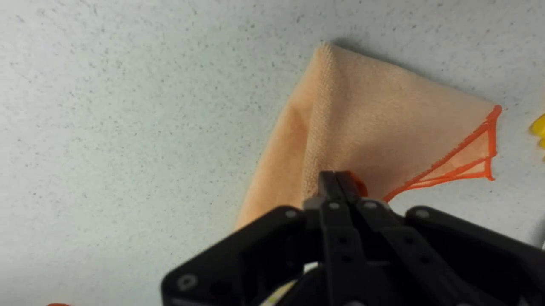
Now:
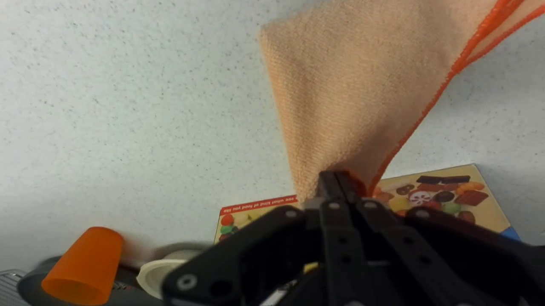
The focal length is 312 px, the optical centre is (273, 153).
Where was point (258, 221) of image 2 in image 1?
on the gripper
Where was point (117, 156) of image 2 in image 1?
[94, 242]
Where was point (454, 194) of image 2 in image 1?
hidden
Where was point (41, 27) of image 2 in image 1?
[48, 140]
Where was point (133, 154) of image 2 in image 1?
[110, 242]
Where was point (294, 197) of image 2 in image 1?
hidden
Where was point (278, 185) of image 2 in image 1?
hidden
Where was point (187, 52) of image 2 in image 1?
[176, 168]
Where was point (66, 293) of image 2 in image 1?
out of view
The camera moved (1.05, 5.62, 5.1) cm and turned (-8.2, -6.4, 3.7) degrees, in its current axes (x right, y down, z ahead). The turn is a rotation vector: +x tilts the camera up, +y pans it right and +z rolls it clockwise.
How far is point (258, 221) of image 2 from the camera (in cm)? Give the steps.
In image 1: it moves with the camera, so can't triangulate
Estimated depth ≈ 11.6 cm
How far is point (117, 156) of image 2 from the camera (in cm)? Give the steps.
In image 1: (94, 242)
Lens distortion: small
With the camera's turn undone = (94, 242) rotated by (8.2, 6.4, -3.7) degrees = (146, 201)
Disparity in y = 201 - 156 = 45 px
Pixels from centre = 201 - 153 = 48 px
Depth = (focal length · move down - pixels from centre · move ahead) / disparity = (312 · 5.62 - 48 · 5.1) / 45 = (1753.44 - 244.8) / 45 = 1508.64 / 45 = 33.5 cm
